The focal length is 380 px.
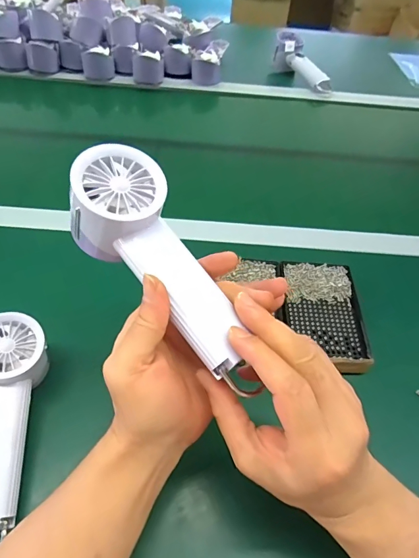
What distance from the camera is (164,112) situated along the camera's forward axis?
0.91 meters

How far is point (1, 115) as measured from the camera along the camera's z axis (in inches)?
35.98

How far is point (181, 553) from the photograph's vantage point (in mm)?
327

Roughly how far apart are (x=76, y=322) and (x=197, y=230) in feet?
0.72

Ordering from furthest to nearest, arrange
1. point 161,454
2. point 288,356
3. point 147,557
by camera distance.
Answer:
point 147,557, point 161,454, point 288,356

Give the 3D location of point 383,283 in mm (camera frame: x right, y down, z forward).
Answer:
(220, 5, 485)

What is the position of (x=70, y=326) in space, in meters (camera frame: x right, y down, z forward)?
(-0.200, 0.069, 0.554)

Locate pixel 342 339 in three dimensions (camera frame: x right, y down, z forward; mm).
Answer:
(150, 69, 433)

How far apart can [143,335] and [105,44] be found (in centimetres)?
80.3

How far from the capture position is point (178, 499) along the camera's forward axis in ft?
1.15

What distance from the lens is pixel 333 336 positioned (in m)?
0.43

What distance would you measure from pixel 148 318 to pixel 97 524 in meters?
0.14

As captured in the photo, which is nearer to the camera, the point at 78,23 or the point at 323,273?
the point at 323,273

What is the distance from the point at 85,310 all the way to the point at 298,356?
1.346 ft

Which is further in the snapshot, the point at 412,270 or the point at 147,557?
the point at 412,270

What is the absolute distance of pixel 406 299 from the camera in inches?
19.00

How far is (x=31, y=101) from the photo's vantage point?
87.4cm

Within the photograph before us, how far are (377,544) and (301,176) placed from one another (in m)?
0.62

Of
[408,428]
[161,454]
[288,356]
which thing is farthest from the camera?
[408,428]

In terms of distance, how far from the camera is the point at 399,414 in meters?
0.41

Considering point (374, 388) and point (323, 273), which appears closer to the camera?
point (374, 388)

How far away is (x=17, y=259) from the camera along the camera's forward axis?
1.731ft

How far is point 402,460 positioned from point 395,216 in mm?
591
